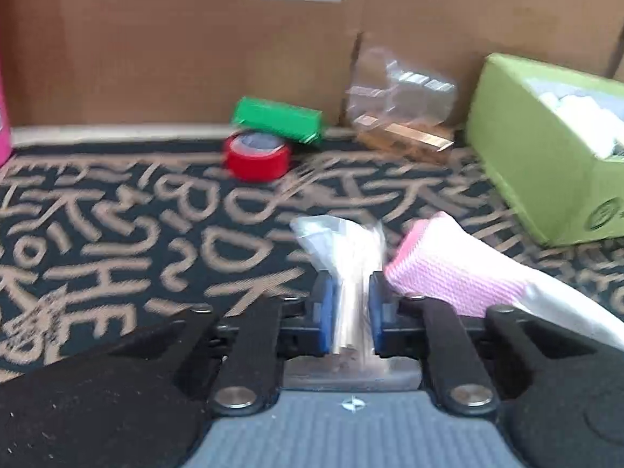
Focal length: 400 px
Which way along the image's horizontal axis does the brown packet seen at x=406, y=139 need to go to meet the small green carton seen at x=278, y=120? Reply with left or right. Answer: left
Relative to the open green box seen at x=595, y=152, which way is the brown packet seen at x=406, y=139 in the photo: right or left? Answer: left
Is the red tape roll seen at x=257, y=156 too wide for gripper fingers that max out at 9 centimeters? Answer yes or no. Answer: no
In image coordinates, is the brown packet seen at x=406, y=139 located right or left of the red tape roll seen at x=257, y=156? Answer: right
